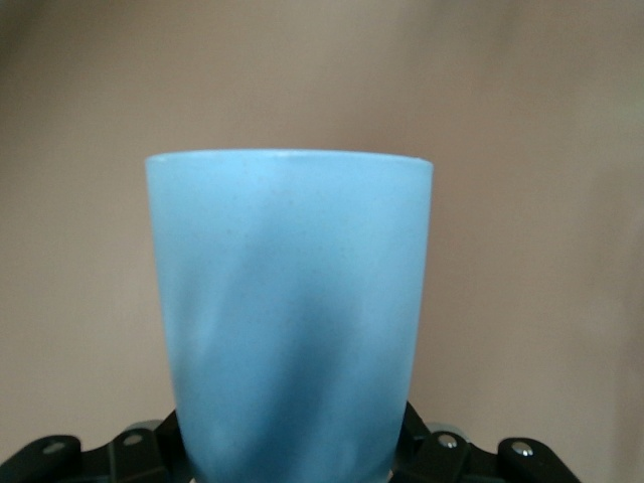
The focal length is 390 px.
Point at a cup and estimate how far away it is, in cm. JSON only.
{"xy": [292, 322], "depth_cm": 8.2}
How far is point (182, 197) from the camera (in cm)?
7.8
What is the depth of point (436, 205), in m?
0.532
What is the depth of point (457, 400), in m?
0.503
